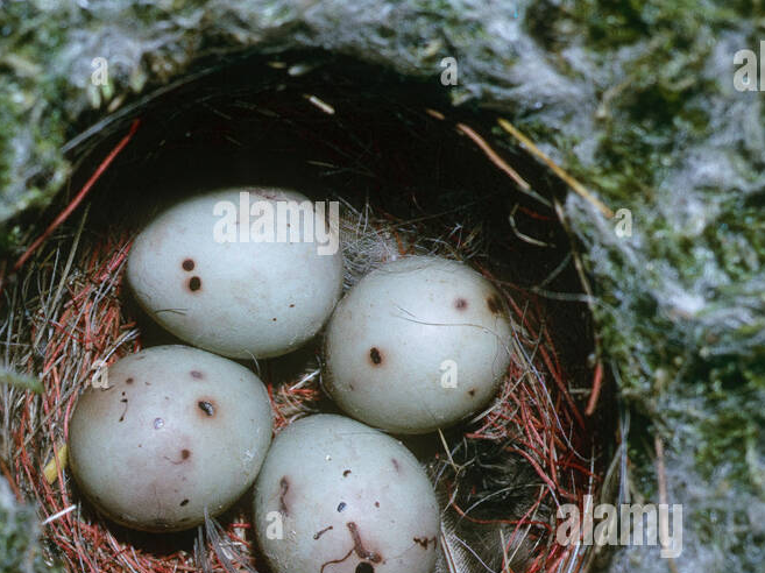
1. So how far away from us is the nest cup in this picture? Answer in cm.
Somewhere near 13.4 cm.
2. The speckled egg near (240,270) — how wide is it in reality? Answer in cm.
Looks like 1.5 cm.
